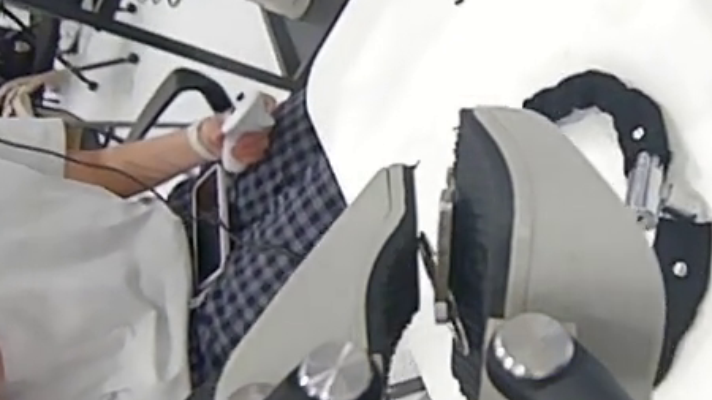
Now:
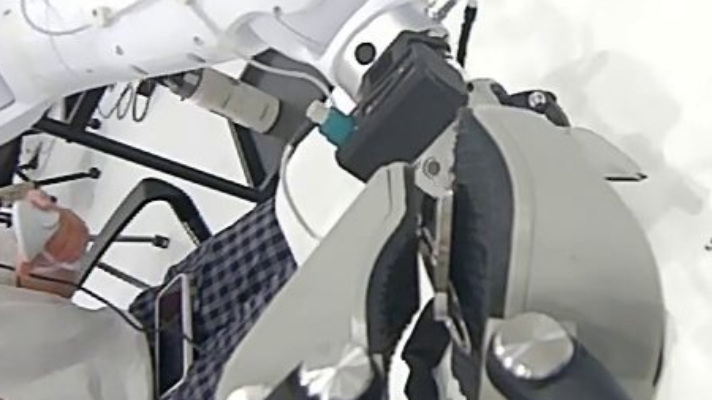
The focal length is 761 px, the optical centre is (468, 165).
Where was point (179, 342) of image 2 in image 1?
[216, 231]
